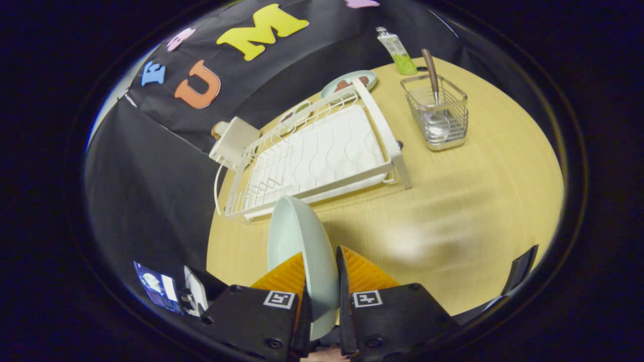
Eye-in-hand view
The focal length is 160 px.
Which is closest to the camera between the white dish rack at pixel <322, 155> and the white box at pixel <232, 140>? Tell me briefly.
The white dish rack, by the look of it.

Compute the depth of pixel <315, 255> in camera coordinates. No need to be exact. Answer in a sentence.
Its depth is about 100mm.

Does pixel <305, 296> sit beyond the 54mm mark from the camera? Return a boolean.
true

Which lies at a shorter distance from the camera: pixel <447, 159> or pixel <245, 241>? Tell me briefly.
Pixel <447, 159>, I think.

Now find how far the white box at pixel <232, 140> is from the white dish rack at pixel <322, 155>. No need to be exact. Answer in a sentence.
That's roughly 373mm.

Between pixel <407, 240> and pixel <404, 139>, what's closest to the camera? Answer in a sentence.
Pixel <407, 240> is nearer the lens.

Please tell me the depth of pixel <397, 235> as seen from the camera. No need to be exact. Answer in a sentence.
That's 195mm.

